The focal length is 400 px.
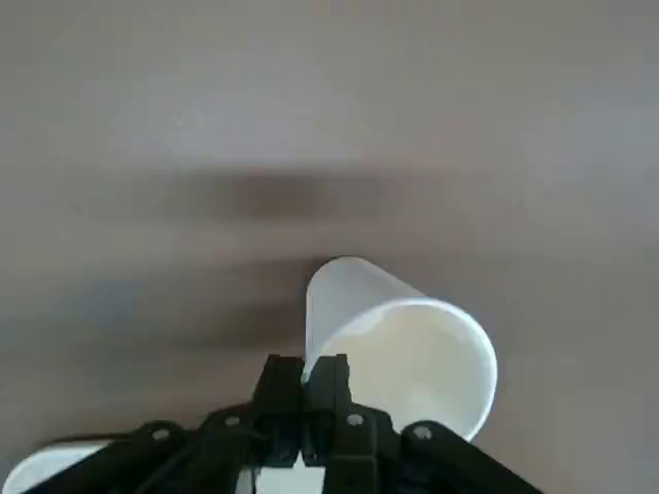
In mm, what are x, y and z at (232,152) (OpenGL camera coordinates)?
(-59, 58, -234)

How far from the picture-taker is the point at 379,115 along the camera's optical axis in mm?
244

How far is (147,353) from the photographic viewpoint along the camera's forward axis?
0.249m

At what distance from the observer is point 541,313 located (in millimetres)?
291

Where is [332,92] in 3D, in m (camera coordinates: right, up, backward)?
(0.000, 0.095, -0.237)

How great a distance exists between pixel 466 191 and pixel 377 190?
0.061 m

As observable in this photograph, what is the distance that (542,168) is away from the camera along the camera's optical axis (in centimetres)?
26.8

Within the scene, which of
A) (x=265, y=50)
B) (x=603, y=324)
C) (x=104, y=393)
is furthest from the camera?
(x=603, y=324)

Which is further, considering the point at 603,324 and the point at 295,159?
the point at 603,324

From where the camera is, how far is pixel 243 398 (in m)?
0.265

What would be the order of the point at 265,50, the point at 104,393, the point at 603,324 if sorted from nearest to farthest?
1. the point at 265,50
2. the point at 104,393
3. the point at 603,324

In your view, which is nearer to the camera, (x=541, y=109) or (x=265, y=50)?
(x=265, y=50)

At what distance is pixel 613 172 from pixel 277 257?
24.1cm

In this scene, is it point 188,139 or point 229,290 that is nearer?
point 188,139

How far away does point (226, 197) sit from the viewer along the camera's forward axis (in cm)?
23.9

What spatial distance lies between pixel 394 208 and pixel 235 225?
10.1 cm

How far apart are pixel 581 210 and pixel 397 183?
0.137 meters

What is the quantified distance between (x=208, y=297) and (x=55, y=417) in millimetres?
122

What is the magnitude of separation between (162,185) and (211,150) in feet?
0.116

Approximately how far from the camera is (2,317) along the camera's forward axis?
23.1 centimetres

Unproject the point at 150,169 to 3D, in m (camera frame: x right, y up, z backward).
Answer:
(-0.105, 0.047, -0.229)

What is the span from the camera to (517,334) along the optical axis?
0.954 ft

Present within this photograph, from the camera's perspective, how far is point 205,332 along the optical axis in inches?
9.95
